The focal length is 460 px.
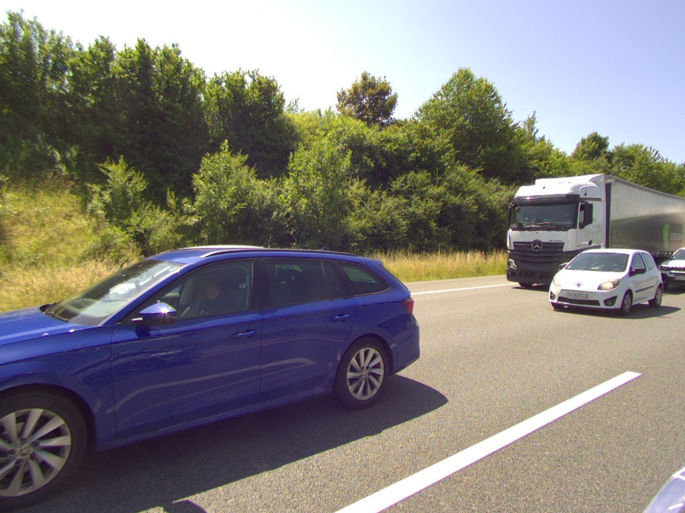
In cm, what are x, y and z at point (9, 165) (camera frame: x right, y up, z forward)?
(-1366, 358, 1809)

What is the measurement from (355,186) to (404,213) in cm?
343

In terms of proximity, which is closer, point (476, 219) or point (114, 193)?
point (114, 193)

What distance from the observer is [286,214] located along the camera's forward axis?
2361 cm

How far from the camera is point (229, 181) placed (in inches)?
825

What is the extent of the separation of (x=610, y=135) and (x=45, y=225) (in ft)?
203

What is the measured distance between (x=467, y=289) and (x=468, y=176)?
56.0 ft

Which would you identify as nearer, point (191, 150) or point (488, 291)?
point (488, 291)

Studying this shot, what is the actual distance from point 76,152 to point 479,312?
21.0 m

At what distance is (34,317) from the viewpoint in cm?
309

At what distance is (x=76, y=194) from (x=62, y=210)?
4.39 ft

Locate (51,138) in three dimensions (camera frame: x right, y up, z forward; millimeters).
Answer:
(-13676, 5357, 20796)

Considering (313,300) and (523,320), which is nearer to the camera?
(313,300)

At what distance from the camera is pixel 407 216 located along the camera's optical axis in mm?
26047

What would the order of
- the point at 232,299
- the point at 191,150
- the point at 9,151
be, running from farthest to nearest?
the point at 191,150 → the point at 9,151 → the point at 232,299

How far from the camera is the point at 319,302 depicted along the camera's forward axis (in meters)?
4.01

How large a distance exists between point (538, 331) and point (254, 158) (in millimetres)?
23080

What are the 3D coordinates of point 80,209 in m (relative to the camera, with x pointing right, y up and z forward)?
(-10.56, 1.83, 17.94)

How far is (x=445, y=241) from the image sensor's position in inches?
1036

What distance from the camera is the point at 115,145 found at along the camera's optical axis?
22372 millimetres

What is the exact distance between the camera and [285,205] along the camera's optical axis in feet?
71.1

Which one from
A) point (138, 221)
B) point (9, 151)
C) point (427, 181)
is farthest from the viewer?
point (427, 181)

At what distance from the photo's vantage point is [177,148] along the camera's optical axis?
23.1 m
